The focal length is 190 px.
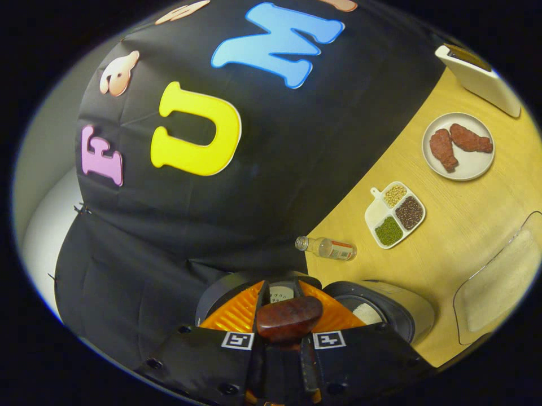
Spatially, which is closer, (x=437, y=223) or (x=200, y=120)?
(x=437, y=223)

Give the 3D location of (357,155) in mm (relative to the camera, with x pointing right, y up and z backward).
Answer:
(284, 179, -538)

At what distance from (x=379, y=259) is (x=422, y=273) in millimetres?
143

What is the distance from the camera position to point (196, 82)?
389 mm

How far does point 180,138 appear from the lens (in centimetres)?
51.4

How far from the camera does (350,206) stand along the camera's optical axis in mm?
601

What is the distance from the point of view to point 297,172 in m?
0.603

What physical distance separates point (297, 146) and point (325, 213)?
0.344 metres

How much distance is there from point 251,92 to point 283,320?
0.550 metres

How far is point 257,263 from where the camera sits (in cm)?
107.0

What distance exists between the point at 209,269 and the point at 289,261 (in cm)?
49.7

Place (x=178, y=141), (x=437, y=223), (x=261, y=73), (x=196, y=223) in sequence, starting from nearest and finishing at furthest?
(x=437, y=223) < (x=261, y=73) < (x=178, y=141) < (x=196, y=223)

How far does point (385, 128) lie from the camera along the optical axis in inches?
17.89

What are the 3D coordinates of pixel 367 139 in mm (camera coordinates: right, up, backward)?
(304, 234, -493)

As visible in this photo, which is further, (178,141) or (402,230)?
(178,141)

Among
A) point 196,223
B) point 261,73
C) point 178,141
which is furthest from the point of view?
point 196,223

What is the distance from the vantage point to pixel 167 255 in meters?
0.942

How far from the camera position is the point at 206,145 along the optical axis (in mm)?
536

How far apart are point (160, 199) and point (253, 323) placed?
82.3cm

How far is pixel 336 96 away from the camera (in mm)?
415

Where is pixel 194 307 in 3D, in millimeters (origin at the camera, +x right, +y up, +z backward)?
(-427, -634, -776)

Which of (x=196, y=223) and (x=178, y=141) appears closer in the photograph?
(x=178, y=141)

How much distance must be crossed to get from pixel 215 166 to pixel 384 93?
0.609m
